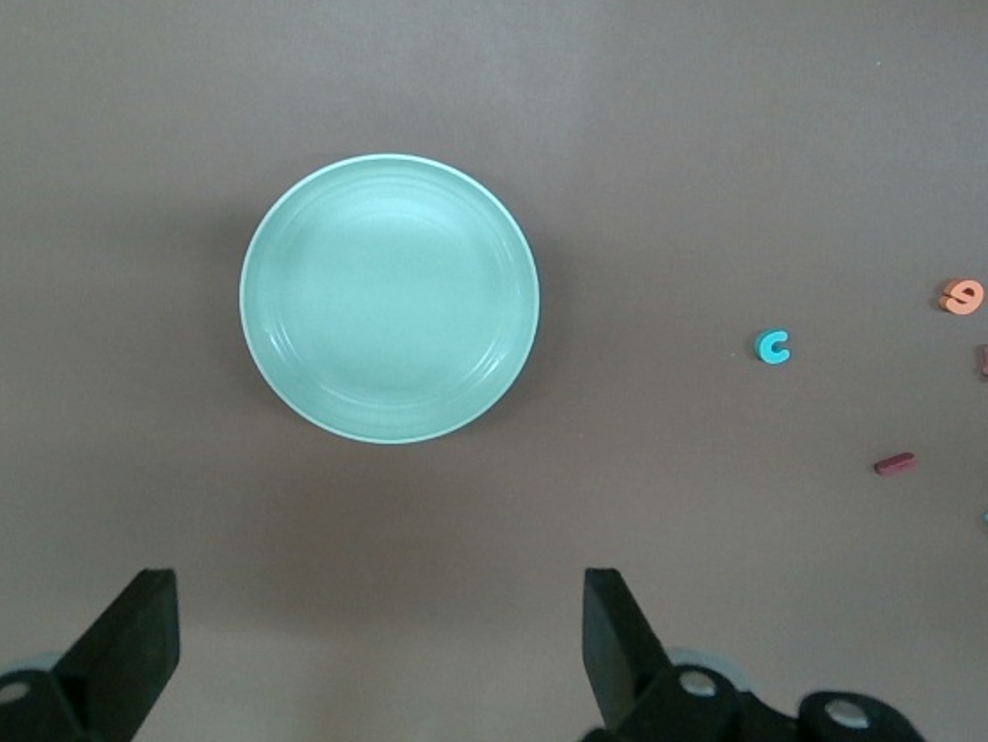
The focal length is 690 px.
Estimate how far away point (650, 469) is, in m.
0.522
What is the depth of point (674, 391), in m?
0.505
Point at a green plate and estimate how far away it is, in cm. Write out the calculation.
Pixel: (391, 281)
Edge pixels: (240, 299), (538, 299)
Span in the image = 538 − 240 = 298 px
Actual span ≈ 19.6 cm
Distance = focal length × actual span ÷ span in the image = 690 × 19.6 ÷ 298 = 45.4 cm
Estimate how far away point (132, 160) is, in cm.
44.6
